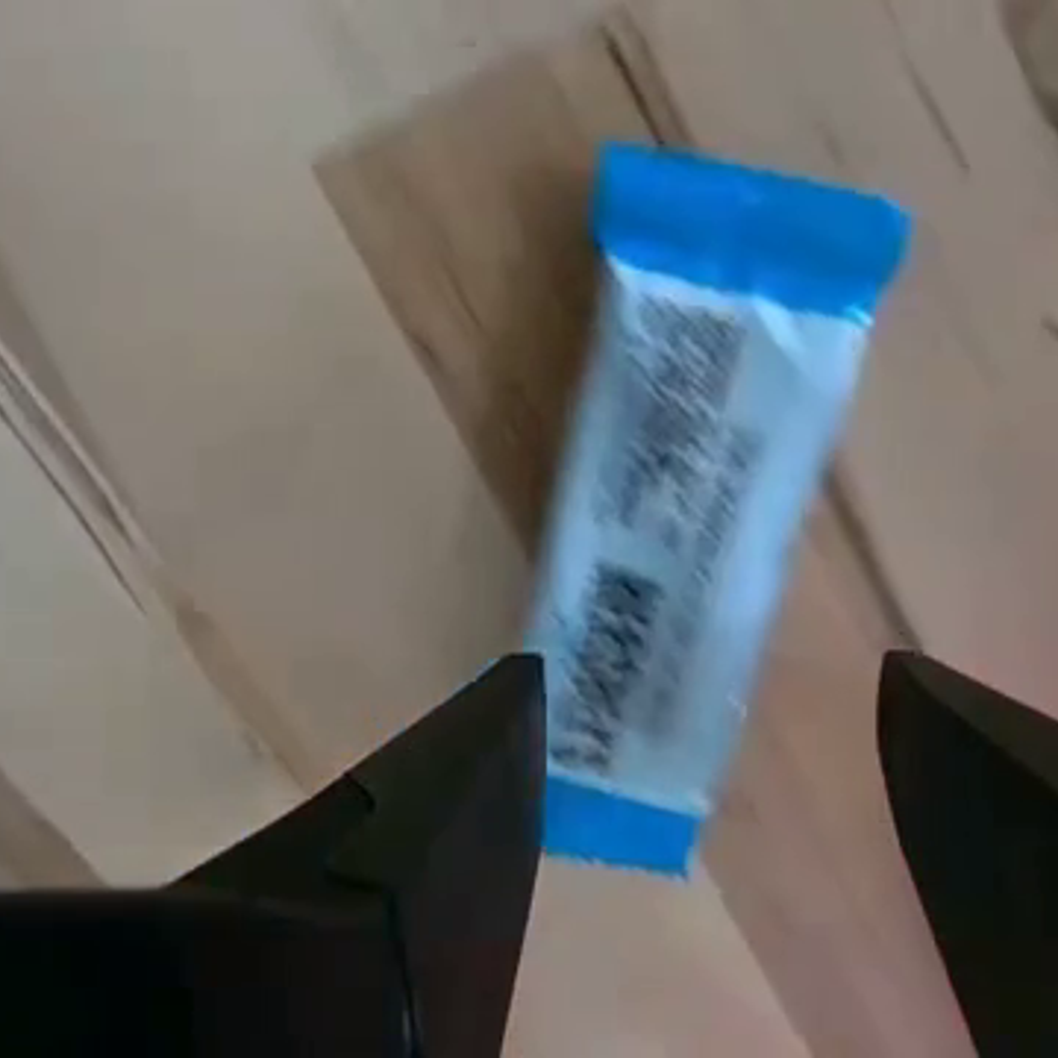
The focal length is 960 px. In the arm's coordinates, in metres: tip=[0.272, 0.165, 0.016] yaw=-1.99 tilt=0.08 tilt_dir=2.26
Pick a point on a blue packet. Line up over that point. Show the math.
Blue packet: pixel (750, 254)
Going straight down, the gripper lands at: (725, 659)
Error right in the image ≈ 0.001 m
Error up in the image ≈ 0.047 m
Image right, in the arm's axes = (cos(yaw), sin(yaw)) = (cos(-1.99), sin(-1.99)) = (-0.407, -0.913)
Image up, in the arm's axes = (-sin(yaw), cos(yaw)) = (0.913, -0.407)
Move = error right · image right + error up · image up = 0.001 · (-0.407, -0.913) + 0.047 · (0.913, -0.407) = (0.043, -0.020) m
Target = tip + move = (0.272, 0.165) + (0.043, -0.020) = (0.315, 0.145) m
Distance to move = √(0.043² + (-0.020)²) = 0.047 m
Lined up to begin with (within 0.02 m)? 0.047 ≥ 0.02, so no
